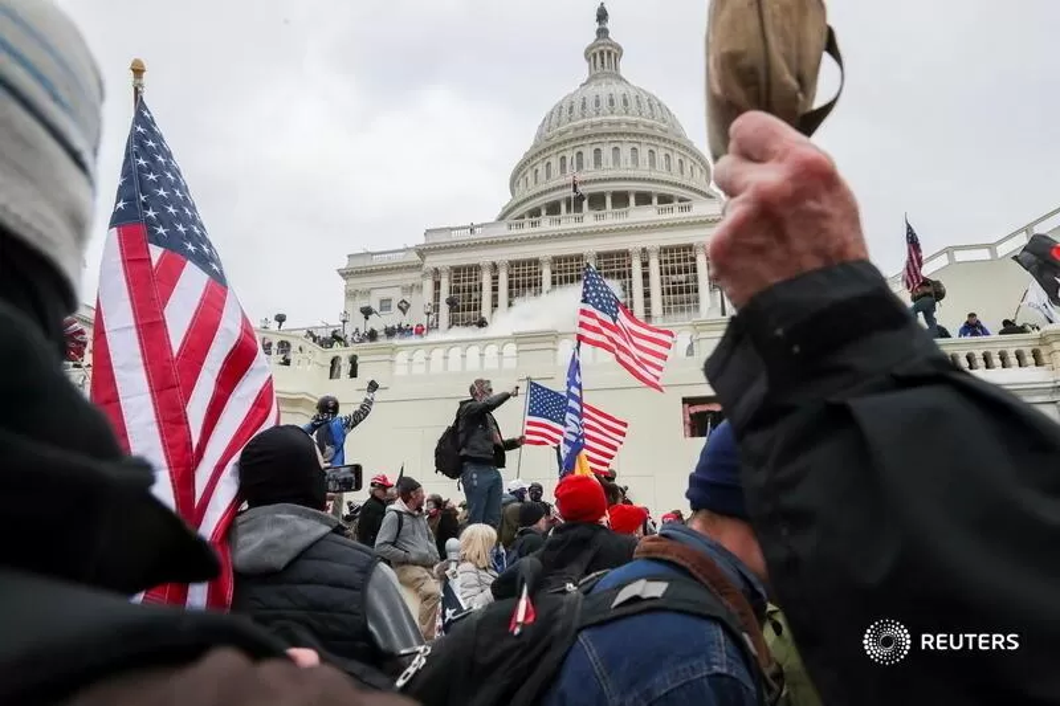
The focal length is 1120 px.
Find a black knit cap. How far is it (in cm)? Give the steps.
Pixel: (282, 469)
Edges: (243, 452), (326, 489)
Size in pixels = sqrt((326 - 243)**2 + (489 - 452)**2) = 91 px
Actual size ~ 21.5 cm
Depth = focal length * actual size / size in pixels = 1120 * 21.5 / 91 = 264.6 cm
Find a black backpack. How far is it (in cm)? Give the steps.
Pixel: (550, 639)
Edges: (399, 684), (717, 599)
Size in pixels = sqrt((717 - 399)**2 + (684 - 599)**2) = 329 px
Actual size ~ 57.9 cm
Depth = focal length * actual size / size in pixels = 1120 * 57.9 / 329 = 197.1 cm
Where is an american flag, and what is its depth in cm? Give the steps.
Pixel: (175, 351)
Edges: (139, 101), (219, 605)
Size in pixels = sqrt((219 - 139)**2 + (605 - 101)**2) = 510 px
Actual size ~ 132.1 cm
Depth = focal length * actual size / size in pixels = 1120 * 132.1 / 510 = 290.1 cm
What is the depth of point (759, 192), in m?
1.396
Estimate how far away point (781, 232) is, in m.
1.409
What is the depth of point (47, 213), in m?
1.289
